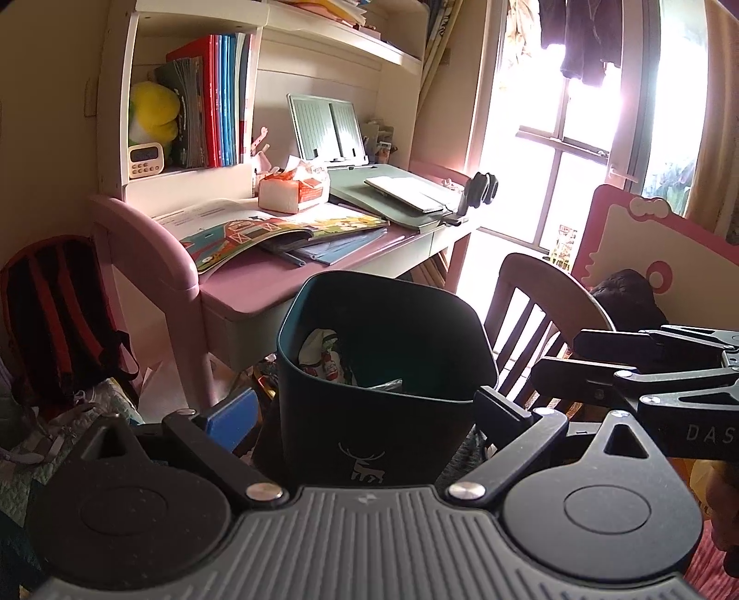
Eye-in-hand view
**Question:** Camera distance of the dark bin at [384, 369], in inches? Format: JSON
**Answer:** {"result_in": 19.9}

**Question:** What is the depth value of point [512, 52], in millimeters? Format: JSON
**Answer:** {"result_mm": 1614}

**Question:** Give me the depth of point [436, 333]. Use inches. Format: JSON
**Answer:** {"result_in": 19.2}

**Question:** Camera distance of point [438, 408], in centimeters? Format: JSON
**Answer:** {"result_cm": 28.7}

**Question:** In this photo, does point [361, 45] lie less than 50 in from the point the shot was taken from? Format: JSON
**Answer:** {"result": true}

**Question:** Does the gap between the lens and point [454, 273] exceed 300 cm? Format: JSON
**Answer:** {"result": false}

